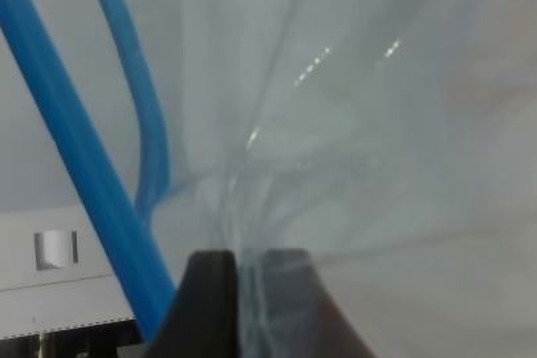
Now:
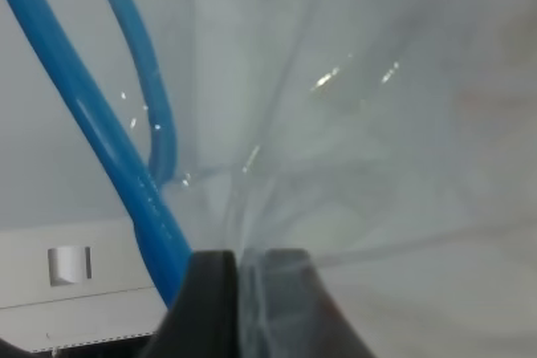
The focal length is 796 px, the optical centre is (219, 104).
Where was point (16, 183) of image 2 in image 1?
[2, 167]
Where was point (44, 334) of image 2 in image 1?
[31, 318]
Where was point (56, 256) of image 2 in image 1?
[42, 241]
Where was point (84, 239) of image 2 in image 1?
[70, 223]
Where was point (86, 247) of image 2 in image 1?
[73, 231]
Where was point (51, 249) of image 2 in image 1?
[37, 234]
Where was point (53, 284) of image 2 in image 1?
[40, 268]
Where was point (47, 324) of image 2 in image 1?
[33, 308]
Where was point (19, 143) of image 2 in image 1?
[4, 127]
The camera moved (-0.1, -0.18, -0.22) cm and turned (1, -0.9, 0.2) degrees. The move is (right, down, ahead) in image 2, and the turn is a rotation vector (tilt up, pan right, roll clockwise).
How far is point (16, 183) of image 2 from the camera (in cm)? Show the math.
In image 1: (2, 167)
Lens distortion: small
Corrected for the turn = (2, 167) rotated by (-1, 0.9, -0.2) degrees = (15, 181)
Parallax in y = 181 - 183 = -2 px, too small to triangulate
Estimated depth ≈ 97.6 cm
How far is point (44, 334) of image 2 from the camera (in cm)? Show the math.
In image 1: (31, 318)
Lens distortion: small
Corrected for the turn = (31, 318) rotated by (-1, 0.9, -0.2) degrees = (44, 333)
Parallax in y = 333 - 334 = -1 px, too small to triangulate
Estimated depth ≈ 156.6 cm
